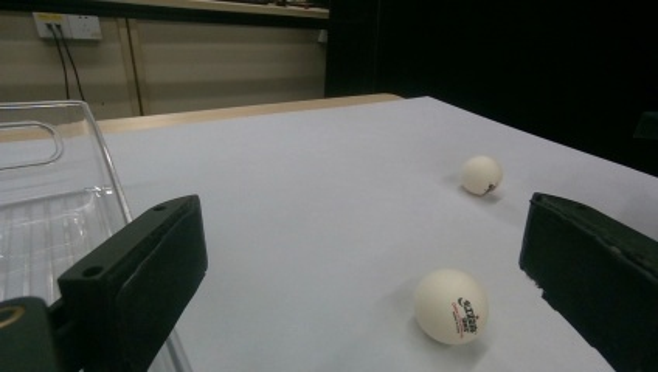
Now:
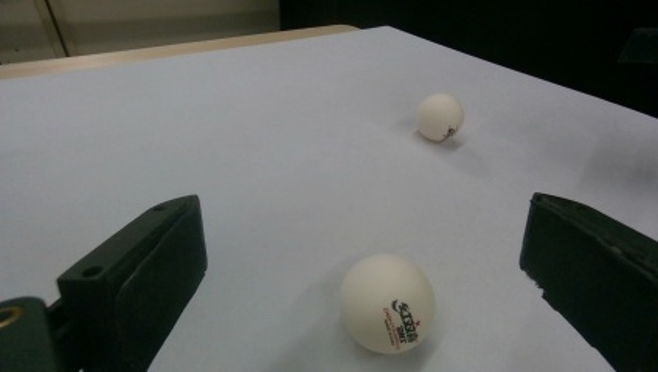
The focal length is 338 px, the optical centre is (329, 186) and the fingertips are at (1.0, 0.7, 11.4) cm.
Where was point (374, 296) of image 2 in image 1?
[443, 293]
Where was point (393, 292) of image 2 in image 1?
[458, 292]
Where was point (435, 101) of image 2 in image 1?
[477, 162]
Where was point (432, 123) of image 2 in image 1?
[474, 179]
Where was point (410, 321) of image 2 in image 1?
[472, 314]
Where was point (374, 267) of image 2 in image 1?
[442, 275]
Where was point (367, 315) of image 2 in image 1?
[438, 307]
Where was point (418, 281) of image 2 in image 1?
[476, 288]
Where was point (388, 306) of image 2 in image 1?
[455, 301]
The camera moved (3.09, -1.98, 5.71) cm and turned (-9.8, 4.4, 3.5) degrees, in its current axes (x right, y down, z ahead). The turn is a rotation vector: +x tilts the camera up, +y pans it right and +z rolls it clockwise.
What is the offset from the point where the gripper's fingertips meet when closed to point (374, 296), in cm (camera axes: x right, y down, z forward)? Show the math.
In image 1: (443, 293)
Lens distortion: small
With the camera's turn undone = (443, 293) rotated by (9.8, -4.4, -3.5) degrees = (415, 225)
Disparity in y = 225 - 296 = -71 px
Pixels from centre = 225 - 186 = 39 px
Depth = (focal length × move down - pixels from centre × move ahead) / disparity = (338 × (-1.98) - 39 × 5.71) / (-71) = (-669.24 - 222.69) / (-71) = -891.93 / (-71) = 12.6 cm
Right of the camera = (x - centre x) × depth / focal length = (374 - 329) × 12.6 / 338 = 1.7 cm
Down from the camera = (y - centre y) × depth / focal length = (296 - 186) × 12.6 / 338 = 4.1 cm
From the fingertips = (right, down, depth) - fingertips = (1.7, 4.1, 12.6) - (1.0, 0.7, 11.4) = (0.7, 3.4, 1.2) cm
Is that point where the fingertips would close? no
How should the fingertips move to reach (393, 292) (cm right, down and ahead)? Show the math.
In image 1: (458, 292)
Lens distortion: small
With the camera's turn undone = (458, 292) rotated by (9.8, -4.4, -3.5) degrees = (429, 223)
Disparity in y = 223 - 292 = -69 px
Pixels from centre = 223 - 186 = 37 px
Depth = (focal length × move down - pixels from centre × move ahead) / disparity = (338 × (-1.98) - 37 × 5.71) / (-69) = (-669.24 - 211.27) / (-69) = -880.51 / (-69) = 12.8 cm
Right of the camera = (x - centre x) × depth / focal length = (393 - 329) × 12.8 / 338 = 2.4 cm
Down from the camera = (y - centre y) × depth / focal length = (292 - 186) × 12.8 / 338 = 4.0 cm
From the fingertips = (right, down, depth) - fingertips = (2.4, 4.0, 12.8) - (1.0, 0.7, 11.4) = (1.4, 3.3, 1.4) cm
Is that point where the fingertips would close? no
